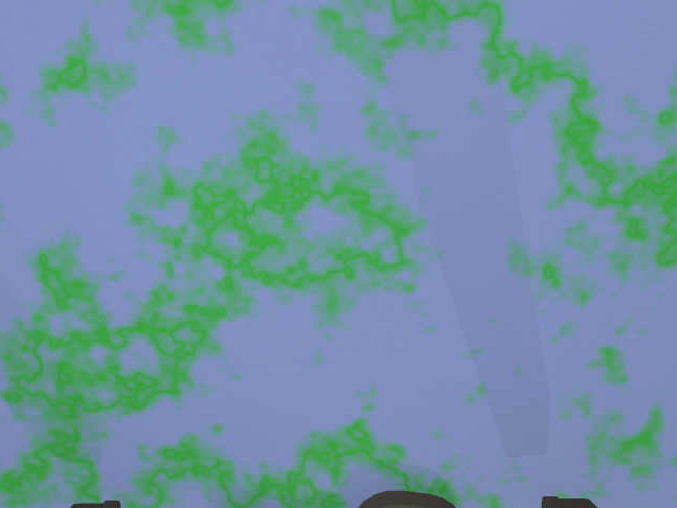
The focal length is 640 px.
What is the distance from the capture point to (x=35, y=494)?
0.341 feet

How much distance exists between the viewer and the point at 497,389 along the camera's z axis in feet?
0.330

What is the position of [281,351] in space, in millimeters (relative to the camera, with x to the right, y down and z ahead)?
(-9, 15, 98)

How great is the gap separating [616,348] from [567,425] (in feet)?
0.048

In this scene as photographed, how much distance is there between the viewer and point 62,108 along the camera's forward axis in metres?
0.088

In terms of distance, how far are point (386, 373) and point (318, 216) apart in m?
0.027

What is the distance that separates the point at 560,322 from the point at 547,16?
0.044 m

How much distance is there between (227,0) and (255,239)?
3.3 cm

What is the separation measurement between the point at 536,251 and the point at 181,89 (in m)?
0.056

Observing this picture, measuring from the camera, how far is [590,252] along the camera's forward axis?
0.095 meters

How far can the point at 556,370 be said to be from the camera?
0.328 feet

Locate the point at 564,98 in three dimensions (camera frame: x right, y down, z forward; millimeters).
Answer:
(31, -21, 89)

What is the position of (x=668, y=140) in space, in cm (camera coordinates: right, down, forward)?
(4.6, -1.6, 9.1)

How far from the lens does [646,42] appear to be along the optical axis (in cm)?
8.7

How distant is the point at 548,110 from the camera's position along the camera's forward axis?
89 mm

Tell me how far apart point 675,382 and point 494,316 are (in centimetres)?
3.1

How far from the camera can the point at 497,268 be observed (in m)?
0.095

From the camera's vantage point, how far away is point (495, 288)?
0.096 metres
